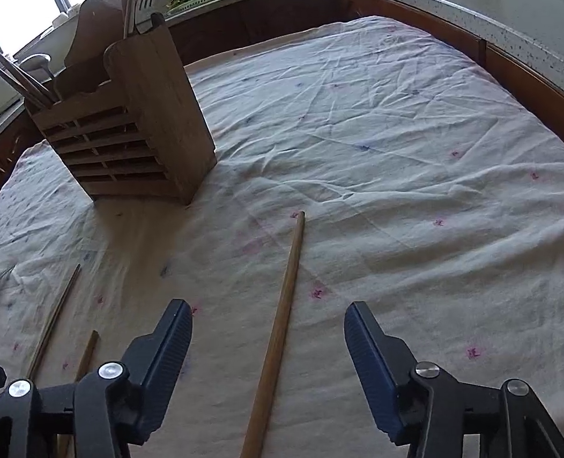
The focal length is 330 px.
[request] Depth of pixel 74,270 from the viewer?
[reply] 23.9 centimeters
[request] What's the range from the camera to pixel 68,250?
[reply] 26.0 centimeters
[request] What's the distance from my viewpoint to pixel 285,250?
[reply] 19.9 centimeters
[request] Ranking pixel 109,279 and pixel 540,296 by distance from the camera, which comes out farther?
[reply] pixel 109,279
[request] quick q: pixel 368,122 under 20 centimeters from the cam? True or false?
[reply] false
[request] I want to know how far pixel 355,55 is from the camera.
[reply] 37.7 centimeters
[request] distance from pixel 109,279 to pixel 74,270?
[reply] 4.9 centimeters
